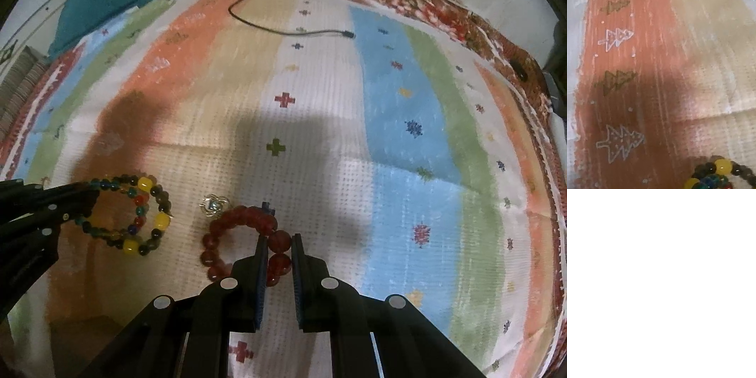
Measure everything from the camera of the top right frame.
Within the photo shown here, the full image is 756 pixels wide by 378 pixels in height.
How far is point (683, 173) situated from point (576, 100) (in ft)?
0.413

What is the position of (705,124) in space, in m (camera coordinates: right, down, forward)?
(0.037, 0.025, 0.183)

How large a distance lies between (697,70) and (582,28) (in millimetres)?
167

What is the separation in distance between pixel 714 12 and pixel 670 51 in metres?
0.085

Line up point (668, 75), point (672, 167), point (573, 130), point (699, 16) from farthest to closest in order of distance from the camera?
point (699, 16), point (668, 75), point (573, 130), point (672, 167)

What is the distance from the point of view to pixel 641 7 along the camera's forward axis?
0.923 ft

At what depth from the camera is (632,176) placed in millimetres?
164

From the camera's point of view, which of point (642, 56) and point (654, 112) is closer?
point (654, 112)

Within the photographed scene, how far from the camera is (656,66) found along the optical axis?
0.726 feet

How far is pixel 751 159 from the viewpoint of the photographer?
0.529 feet

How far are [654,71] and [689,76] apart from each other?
0.034 meters

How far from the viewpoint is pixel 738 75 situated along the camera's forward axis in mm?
205

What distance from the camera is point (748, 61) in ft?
0.696

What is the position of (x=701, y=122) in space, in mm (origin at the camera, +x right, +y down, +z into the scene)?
(34, 23, 184)

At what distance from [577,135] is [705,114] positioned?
0.116 m

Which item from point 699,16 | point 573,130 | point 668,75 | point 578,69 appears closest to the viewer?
point 573,130

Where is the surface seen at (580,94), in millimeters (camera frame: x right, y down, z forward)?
(-81, -4, 214)

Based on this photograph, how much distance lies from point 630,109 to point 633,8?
0.157m

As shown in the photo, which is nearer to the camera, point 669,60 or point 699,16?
point 669,60

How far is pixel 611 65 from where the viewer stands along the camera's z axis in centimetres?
23.0

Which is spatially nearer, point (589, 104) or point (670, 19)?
point (589, 104)

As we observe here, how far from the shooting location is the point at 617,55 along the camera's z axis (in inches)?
9.35

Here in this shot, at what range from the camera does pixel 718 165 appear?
156 millimetres
